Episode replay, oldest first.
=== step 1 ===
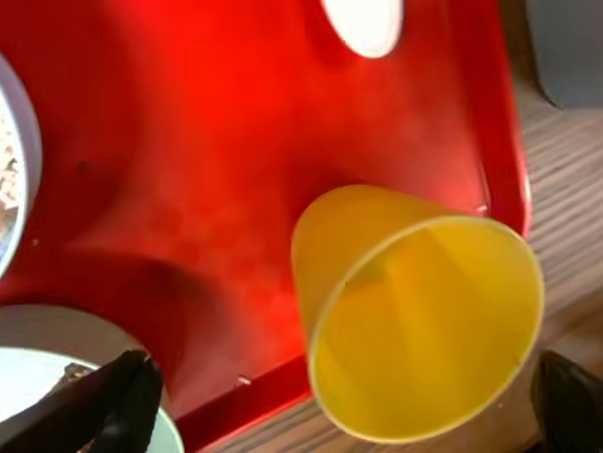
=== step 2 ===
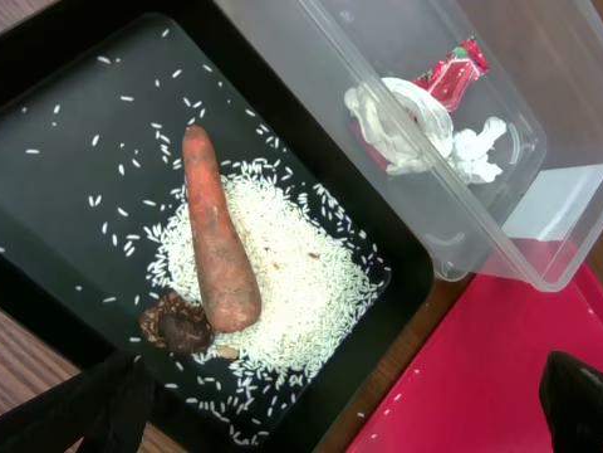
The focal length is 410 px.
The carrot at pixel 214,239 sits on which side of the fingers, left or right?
Going by the photo, left.
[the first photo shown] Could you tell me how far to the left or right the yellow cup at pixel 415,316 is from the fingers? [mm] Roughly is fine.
For the yellow cup at pixel 415,316: 29 mm right.
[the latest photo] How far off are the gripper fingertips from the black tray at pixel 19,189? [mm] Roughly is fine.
Roughly 223 mm.
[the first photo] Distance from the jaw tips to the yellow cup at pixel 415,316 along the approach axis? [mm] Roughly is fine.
The yellow cup at pixel 415,316: 66 mm.
